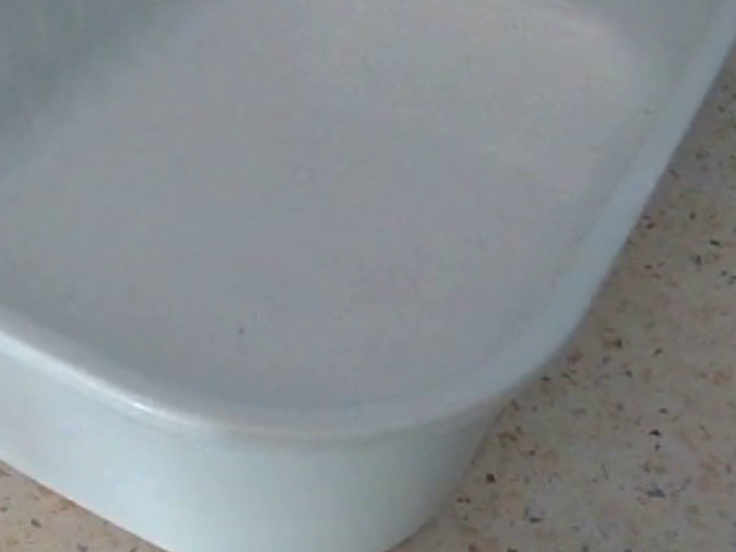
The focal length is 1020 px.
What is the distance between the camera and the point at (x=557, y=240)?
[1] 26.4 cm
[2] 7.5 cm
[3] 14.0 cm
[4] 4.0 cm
[1]
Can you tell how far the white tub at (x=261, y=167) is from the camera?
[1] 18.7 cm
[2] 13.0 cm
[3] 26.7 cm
[3]
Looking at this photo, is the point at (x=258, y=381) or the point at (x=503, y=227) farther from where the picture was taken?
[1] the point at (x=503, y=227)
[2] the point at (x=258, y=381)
[1]
